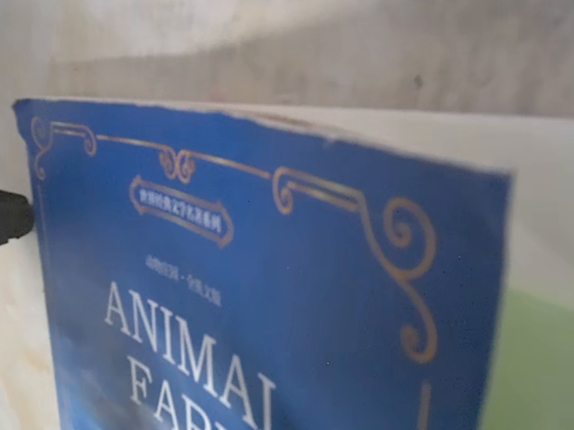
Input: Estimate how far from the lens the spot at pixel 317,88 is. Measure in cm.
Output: 9.8 cm
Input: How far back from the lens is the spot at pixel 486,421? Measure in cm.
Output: 9.4 cm
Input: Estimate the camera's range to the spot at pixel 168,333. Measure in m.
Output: 0.122 m
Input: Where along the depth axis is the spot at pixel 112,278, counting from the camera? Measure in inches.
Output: 5.3 in
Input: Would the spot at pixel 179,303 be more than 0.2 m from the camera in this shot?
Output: no
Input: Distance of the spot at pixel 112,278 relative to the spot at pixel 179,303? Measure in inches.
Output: 1.1 in
